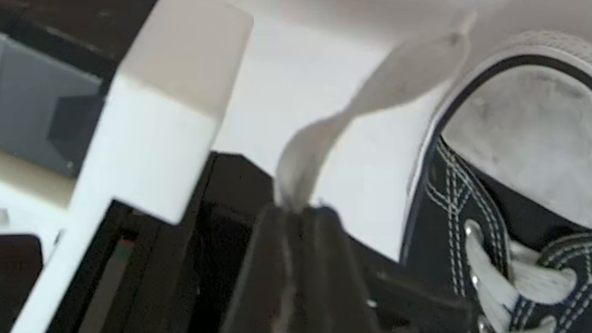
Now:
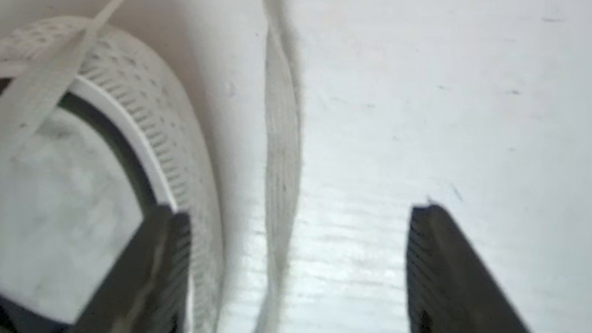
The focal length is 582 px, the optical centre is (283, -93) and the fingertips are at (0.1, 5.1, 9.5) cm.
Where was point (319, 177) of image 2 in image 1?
out of view
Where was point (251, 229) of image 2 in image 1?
out of view
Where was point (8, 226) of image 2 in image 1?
[528, 147]
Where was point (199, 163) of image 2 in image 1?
out of view
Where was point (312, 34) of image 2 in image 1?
out of view
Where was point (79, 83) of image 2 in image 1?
[587, 67]
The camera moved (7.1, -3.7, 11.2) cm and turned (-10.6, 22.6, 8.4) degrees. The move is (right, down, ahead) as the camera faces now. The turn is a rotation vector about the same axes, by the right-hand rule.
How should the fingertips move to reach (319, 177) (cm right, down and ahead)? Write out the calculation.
In image 1: out of view, so can't triangulate
Depth ≈ 16.3 cm
Right of the camera ≈ 1.0 cm
Down from the camera ≈ 7.1 cm
Offset = (right, down, depth) − fingertips = (1.0, 7.1, 16.3) − (0.1, 5.1, 9.5) = (0.9, 2.0, 6.8) cm
Between the fingers? no
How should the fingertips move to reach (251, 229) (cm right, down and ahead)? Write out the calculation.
In image 1: out of view, so can't triangulate
Depth ≈ 16.9 cm
Right of the camera ≈ -0.9 cm
Down from the camera ≈ 8.7 cm
Offset = (right, down, depth) − fingertips = (-0.9, 8.7, 16.9) − (0.1, 5.1, 9.5) = (-1.0, 3.6, 7.4) cm
Between the fingers? no
